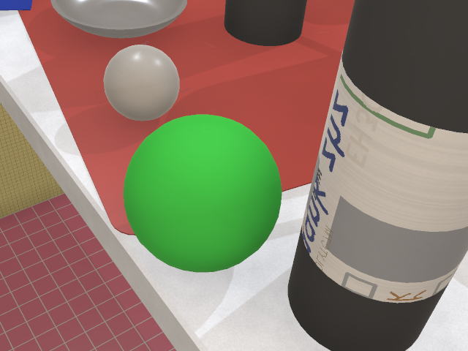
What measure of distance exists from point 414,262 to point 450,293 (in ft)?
0.275

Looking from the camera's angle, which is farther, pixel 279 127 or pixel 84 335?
pixel 84 335

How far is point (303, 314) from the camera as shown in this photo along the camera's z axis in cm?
22.3

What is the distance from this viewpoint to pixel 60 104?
327mm

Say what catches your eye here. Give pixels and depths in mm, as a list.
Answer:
- bowl (120, 15): 406 mm

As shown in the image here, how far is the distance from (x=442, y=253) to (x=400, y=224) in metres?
0.021

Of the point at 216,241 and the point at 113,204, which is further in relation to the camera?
the point at 113,204

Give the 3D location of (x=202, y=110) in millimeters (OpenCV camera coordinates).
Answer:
(-19, -39, 333)

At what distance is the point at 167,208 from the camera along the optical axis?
20.2 cm

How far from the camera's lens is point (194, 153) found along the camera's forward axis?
0.666 ft

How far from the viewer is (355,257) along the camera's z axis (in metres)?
0.183

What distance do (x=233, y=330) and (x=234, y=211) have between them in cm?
5.4

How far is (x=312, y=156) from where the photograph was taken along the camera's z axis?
30.9 cm

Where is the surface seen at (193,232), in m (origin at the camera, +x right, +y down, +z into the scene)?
(-0.015, 0.021, 0.202)

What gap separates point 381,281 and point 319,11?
1.027ft

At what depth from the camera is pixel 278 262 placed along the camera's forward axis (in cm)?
25.2

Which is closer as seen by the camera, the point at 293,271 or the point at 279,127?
the point at 293,271

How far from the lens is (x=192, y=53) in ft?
1.255
